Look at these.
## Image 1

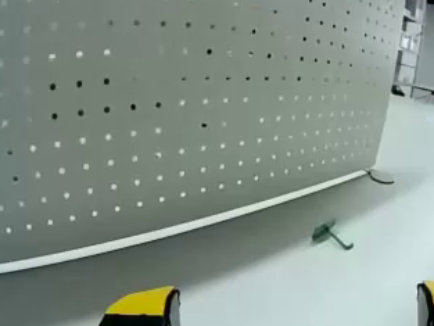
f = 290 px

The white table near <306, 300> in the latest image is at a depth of 250 mm.
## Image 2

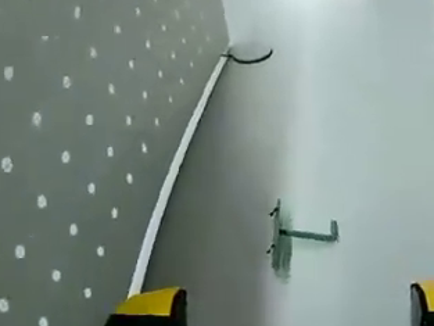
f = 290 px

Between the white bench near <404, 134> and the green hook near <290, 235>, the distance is 135 mm.
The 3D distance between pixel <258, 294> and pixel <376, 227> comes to 90 mm.
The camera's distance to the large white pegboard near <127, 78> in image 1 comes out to 257 mm.
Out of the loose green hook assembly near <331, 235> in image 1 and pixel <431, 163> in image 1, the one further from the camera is pixel <431, 163> in image 1.
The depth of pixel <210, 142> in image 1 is 327 mm.
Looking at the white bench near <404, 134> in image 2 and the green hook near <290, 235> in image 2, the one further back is the white bench.
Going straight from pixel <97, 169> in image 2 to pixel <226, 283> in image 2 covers 105 mm.
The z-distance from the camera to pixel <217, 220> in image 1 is 376 mm.
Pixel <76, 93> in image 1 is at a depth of 240 mm.
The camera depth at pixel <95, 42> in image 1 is 230 mm.
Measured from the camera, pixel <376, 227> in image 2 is 171 mm away.
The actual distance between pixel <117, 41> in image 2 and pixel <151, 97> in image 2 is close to 55 mm.
